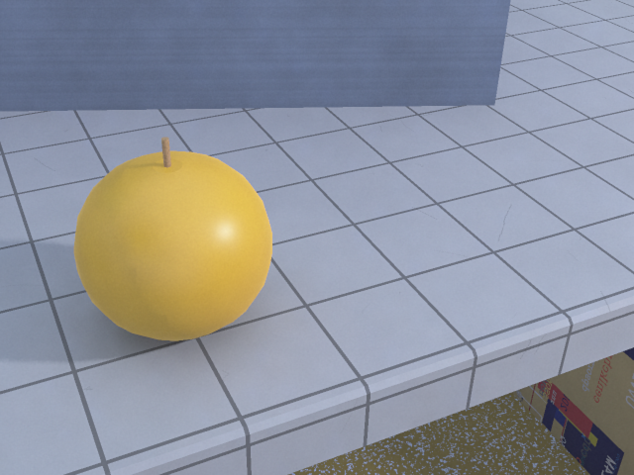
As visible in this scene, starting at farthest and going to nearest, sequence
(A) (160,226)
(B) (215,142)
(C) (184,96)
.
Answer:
(C) (184,96)
(B) (215,142)
(A) (160,226)

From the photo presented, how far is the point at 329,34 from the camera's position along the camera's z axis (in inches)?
17.35

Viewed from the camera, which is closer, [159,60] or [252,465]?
[252,465]

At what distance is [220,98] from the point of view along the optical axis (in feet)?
1.500

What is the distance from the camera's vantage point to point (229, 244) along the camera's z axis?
260 millimetres

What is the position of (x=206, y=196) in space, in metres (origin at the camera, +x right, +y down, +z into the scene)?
(-0.036, -0.013, 0.260)

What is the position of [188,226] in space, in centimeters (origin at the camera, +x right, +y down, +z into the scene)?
(-4.1, -0.4, 25.4)

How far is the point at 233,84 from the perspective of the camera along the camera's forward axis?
1.486 feet

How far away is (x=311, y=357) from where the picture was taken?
28.5cm

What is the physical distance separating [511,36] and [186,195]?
0.387m

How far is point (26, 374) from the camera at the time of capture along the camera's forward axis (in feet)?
0.902

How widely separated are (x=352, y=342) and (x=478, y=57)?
22.9 centimetres

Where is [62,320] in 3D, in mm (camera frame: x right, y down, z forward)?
(-95, 31, 300)

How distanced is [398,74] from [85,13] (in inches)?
6.88

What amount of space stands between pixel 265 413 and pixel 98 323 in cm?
7.9

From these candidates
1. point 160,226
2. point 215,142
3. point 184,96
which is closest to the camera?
point 160,226

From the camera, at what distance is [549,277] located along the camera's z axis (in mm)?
328

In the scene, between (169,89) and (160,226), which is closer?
(160,226)

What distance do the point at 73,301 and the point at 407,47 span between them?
240 millimetres

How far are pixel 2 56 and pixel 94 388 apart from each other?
243 millimetres

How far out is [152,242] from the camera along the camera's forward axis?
0.252 m

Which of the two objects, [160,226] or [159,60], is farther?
[159,60]

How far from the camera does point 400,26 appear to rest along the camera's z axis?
441 mm
